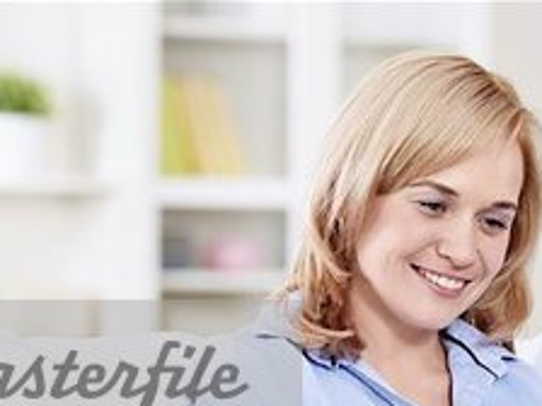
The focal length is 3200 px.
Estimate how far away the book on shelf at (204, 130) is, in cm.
766.3
